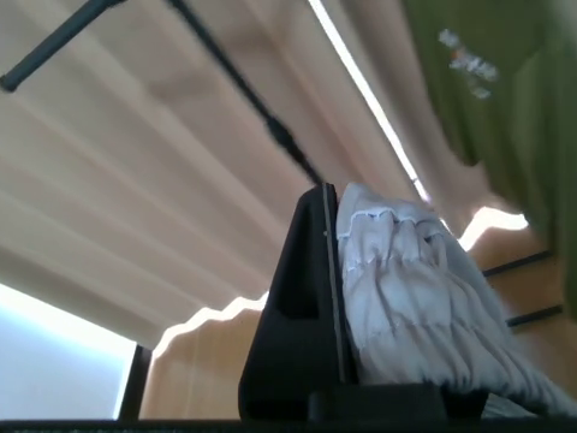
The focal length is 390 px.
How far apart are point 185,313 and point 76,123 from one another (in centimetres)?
97.5

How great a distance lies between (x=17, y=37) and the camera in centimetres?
79.0

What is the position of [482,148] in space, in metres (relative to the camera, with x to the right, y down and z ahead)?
(0.362, -0.127, 0.708)

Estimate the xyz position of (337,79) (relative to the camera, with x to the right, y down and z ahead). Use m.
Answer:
(0.104, -0.287, 0.819)

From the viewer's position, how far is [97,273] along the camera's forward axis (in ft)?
4.731

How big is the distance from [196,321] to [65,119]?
3.510 feet

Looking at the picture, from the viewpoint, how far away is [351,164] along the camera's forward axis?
1.019 meters

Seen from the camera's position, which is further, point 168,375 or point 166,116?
point 168,375

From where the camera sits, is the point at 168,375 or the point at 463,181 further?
the point at 168,375

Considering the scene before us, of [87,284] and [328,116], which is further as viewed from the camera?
[87,284]

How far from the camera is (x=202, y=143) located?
972mm

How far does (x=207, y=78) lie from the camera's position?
0.830 meters

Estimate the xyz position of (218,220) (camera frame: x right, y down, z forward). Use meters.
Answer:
(-0.210, 0.012, 1.202)

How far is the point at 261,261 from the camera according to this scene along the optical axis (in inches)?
53.85

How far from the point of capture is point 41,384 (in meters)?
1.367

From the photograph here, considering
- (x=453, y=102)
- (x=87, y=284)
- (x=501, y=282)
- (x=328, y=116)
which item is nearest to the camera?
(x=453, y=102)

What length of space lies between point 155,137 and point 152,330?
3.548 feet

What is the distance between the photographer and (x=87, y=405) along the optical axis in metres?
1.462

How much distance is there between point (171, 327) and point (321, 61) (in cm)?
141.2

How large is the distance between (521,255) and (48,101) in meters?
1.303

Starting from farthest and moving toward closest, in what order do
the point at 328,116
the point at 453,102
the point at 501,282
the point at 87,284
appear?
1. the point at 87,284
2. the point at 501,282
3. the point at 328,116
4. the point at 453,102

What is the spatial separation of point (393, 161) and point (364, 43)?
12.47 inches

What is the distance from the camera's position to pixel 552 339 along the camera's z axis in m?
0.972
